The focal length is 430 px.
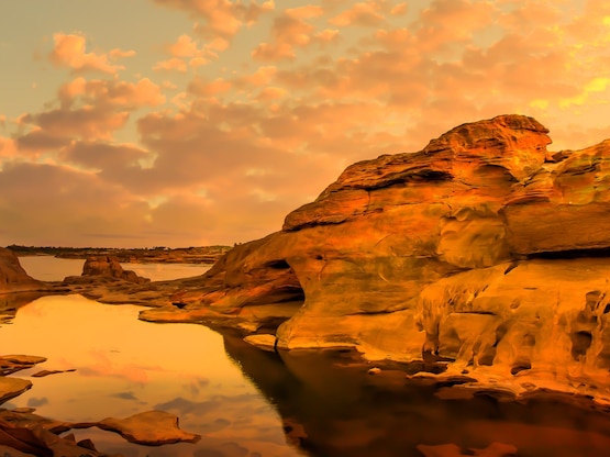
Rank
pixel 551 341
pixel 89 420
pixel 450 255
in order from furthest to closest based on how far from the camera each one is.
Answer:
pixel 450 255
pixel 551 341
pixel 89 420

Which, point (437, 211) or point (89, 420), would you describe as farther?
point (437, 211)

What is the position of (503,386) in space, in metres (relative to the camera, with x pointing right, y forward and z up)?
(6.97, 14.77, -5.52)

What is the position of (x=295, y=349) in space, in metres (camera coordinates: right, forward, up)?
(-0.52, 22.93, -6.51)

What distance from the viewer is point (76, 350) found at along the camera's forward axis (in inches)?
902

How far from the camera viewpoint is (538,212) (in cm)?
1792

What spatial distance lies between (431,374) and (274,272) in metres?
19.1

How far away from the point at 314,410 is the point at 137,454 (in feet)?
17.6

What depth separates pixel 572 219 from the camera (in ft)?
55.3

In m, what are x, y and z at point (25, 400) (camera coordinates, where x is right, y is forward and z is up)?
(-9.29, 14.50, -5.73)

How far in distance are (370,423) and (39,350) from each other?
19102 millimetres

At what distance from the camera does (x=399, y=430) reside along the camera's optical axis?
38.2 feet

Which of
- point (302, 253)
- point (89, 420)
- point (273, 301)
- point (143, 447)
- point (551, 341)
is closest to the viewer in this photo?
point (143, 447)

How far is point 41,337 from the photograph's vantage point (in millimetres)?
26818

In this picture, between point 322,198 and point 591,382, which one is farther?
point 322,198

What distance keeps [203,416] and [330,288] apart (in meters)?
13.6

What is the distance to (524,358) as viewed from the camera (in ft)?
51.5

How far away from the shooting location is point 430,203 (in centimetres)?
2509

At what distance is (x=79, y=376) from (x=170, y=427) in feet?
26.8

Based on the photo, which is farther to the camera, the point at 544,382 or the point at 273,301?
the point at 273,301

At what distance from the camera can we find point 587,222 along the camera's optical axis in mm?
16435

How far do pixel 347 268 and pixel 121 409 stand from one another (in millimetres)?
15181

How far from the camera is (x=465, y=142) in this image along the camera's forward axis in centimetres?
2622
